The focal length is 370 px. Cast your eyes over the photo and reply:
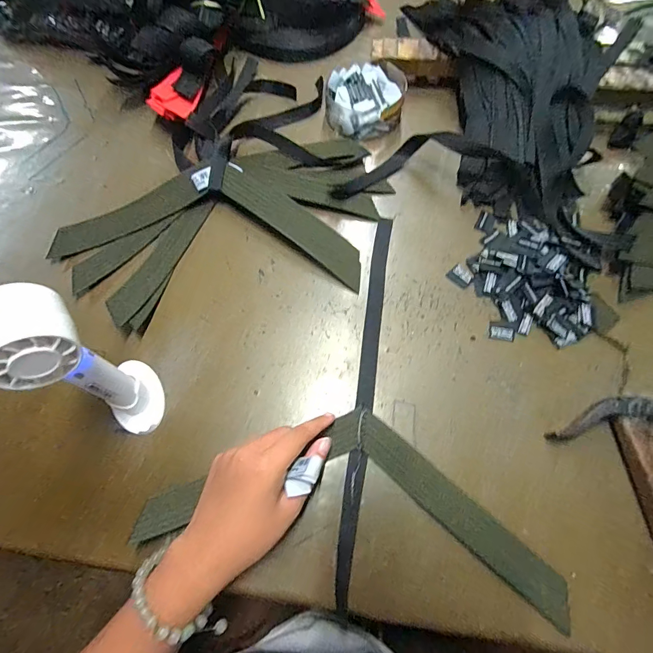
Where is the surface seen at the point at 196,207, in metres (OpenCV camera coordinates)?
(-0.149, -0.136, 0.420)

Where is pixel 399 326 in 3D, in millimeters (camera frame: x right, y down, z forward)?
(74, 0, 372)

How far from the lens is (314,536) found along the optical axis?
30.7cm

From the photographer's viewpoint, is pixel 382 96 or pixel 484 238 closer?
pixel 484 238

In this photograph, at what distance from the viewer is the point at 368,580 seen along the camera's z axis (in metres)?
0.295

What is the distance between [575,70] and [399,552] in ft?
1.776

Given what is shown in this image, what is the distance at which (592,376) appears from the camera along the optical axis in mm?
349

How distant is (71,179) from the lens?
0.453 meters

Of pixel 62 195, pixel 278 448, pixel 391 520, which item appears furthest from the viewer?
pixel 62 195

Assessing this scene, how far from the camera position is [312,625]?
360mm

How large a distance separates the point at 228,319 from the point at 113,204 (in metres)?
0.219

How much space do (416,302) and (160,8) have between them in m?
0.491

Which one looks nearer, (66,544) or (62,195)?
(66,544)

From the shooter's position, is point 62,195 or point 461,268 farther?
point 62,195

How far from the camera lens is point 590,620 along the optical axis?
0.280 metres

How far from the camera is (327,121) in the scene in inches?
18.66

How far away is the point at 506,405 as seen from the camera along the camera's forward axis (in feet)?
1.119

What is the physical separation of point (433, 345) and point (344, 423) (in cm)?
11.7

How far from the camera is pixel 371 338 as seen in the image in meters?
0.368

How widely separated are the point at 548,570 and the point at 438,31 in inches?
23.89

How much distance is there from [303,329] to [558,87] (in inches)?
15.43

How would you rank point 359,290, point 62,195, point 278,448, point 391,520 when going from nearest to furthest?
point 278,448 → point 391,520 → point 359,290 → point 62,195

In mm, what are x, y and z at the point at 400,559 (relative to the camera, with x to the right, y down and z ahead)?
(60, 191, 301)
